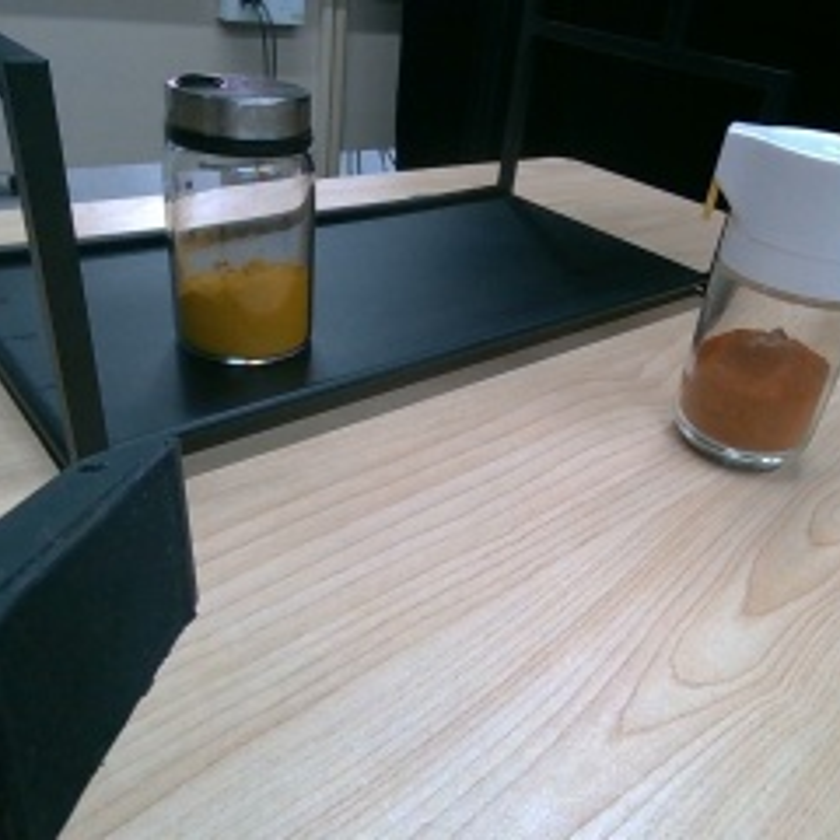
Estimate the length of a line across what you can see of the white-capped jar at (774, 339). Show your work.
Real size ≈ 16.0 cm
Edge pixels: (740, 467), (831, 133)
Size in pixels = sqrt((831 - 740)^2 + (467 - 133)^2) = 346 px
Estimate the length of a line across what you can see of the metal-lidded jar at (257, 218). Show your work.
Real size ≈ 6.6 cm
Edge pixels: (169, 218), (313, 218)
Size in pixels = 313 - 169 = 144 px
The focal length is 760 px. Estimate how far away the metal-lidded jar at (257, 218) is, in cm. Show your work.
Depth = focal length * real size / size in pixels = 760 * 6.6 / 144 = 34.8 cm
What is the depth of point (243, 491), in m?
0.313
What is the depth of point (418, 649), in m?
0.254
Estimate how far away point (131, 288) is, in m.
0.449
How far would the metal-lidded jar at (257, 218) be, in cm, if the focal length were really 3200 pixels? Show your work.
Depth = focal length * real size / size in pixels = 3200 * 6.6 / 144 = 146.7 cm
